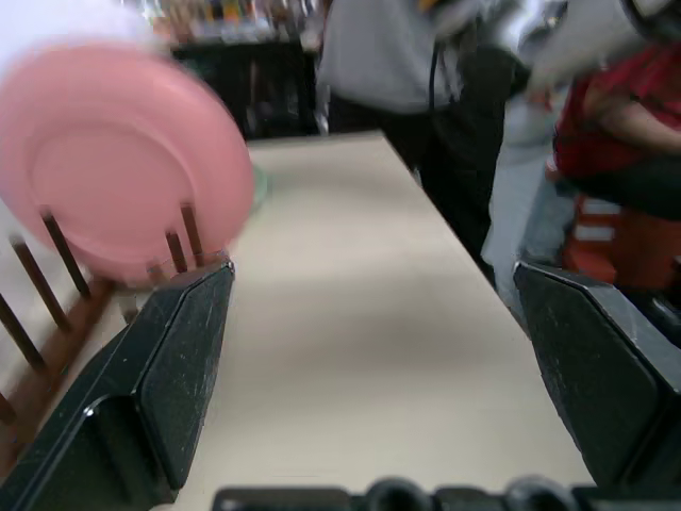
### Who is nearer to the camera, point (165, 121) or point (183, 448)?
point (183, 448)

### Find the distance between point (172, 428) and the camera. Report lengths in meters. Round it. Leave out the unit.
0.07

### What is the direct line distance between point (172, 428) and point (211, 381)? Report lengths in meters. Round it. Leave out the unit.
0.02

### So how far away from us is point (186, 330) in this picture? Report lengths in meters. Round it. Leave out the unit.
0.07

### whether point (25, 215) is farther from the viewer than point (104, 65)
Yes.

### What's the distance from my viewpoint to point (211, 381)? Report lengths in meters. Round it. Leave out the unit.
0.09

